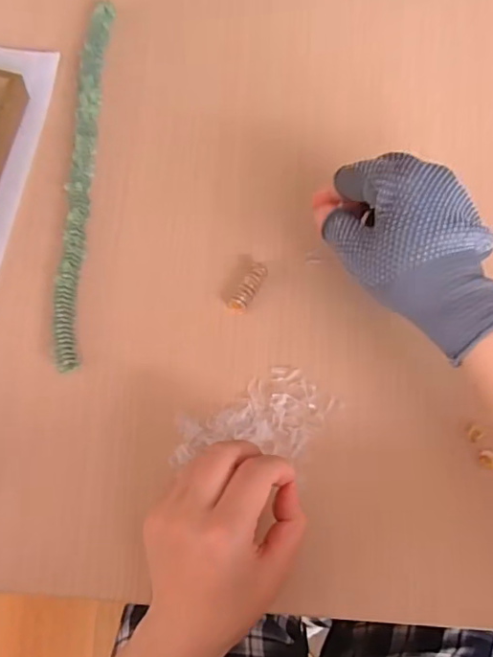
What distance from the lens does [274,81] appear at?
1.608 ft

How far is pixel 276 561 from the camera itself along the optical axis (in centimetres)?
29.6

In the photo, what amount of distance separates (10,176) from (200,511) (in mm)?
295

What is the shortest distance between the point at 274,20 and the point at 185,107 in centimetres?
11.2

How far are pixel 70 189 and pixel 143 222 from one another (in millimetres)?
57

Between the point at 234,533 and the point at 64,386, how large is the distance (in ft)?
0.562

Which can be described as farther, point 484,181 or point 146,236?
point 484,181

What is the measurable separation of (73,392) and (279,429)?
0.144 metres

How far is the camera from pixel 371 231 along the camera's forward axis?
0.357 meters

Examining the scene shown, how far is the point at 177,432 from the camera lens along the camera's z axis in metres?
0.368

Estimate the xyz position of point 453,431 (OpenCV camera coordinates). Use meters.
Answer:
(0.143, 0.074, 0.391)

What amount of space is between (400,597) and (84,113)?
41.0cm

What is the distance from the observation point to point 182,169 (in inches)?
17.91

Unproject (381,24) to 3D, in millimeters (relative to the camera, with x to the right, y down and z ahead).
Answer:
(108, -241, 523)

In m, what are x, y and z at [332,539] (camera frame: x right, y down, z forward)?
(0.057, 0.141, 0.354)

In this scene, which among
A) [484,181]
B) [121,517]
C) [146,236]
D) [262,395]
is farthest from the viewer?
[484,181]

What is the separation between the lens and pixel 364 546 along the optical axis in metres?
0.356

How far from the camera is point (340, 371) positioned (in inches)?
15.78

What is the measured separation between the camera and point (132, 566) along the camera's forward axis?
332mm

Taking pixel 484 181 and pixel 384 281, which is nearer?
pixel 384 281

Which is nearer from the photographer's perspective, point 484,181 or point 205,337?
point 205,337

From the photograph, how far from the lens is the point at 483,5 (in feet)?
1.784

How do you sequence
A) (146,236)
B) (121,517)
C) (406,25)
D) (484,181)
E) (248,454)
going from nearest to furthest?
(248,454), (121,517), (146,236), (484,181), (406,25)
